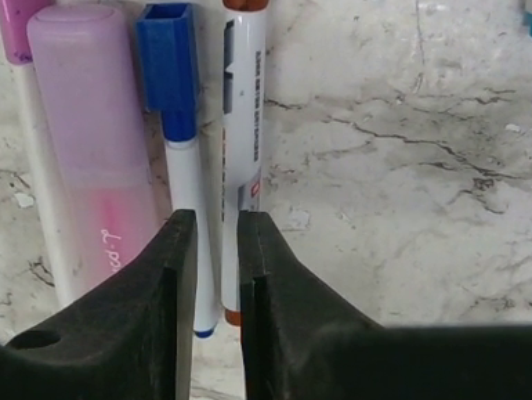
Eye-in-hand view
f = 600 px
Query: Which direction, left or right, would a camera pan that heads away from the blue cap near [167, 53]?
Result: right
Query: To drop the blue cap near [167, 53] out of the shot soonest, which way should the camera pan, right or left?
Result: right
